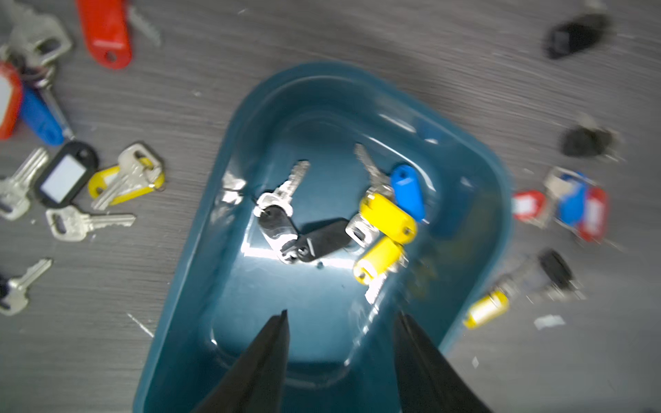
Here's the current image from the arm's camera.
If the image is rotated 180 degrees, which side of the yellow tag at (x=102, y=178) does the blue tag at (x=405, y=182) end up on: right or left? left
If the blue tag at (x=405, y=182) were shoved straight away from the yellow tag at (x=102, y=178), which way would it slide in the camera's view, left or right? right
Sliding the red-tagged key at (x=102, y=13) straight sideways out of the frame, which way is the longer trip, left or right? right
